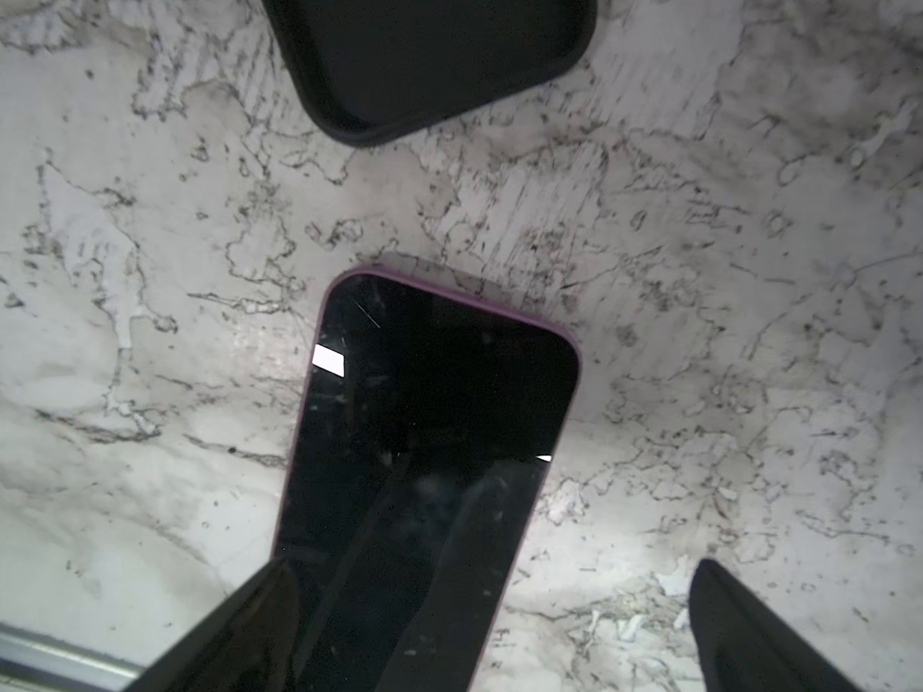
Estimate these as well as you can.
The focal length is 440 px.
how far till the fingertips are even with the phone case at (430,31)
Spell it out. sixty-seven millimetres
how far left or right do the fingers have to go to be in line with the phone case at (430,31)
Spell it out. fifteen millimetres left
